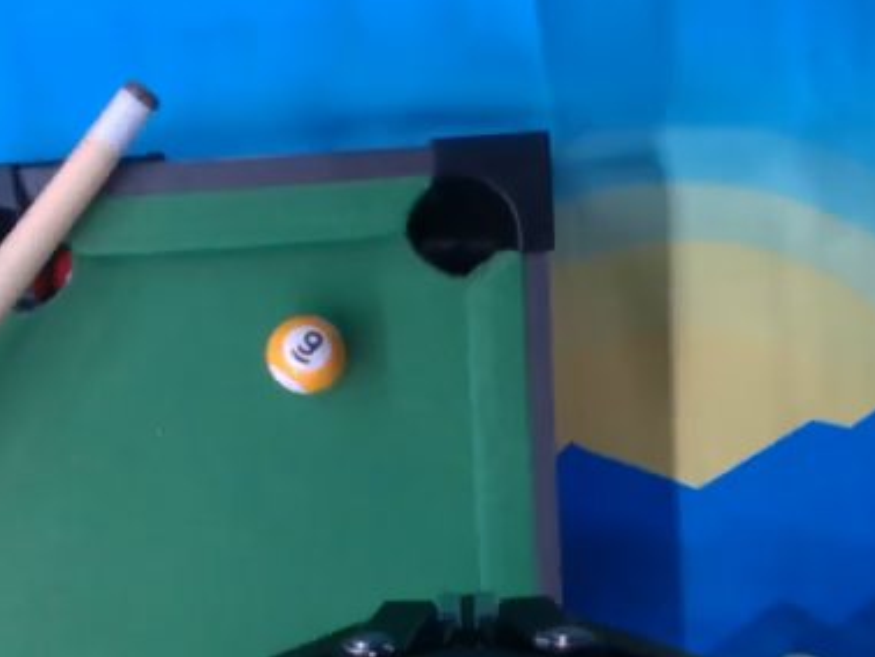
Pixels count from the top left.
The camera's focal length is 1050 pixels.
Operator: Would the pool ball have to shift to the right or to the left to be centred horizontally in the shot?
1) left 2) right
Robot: 2
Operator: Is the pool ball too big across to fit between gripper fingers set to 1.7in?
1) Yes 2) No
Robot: 2
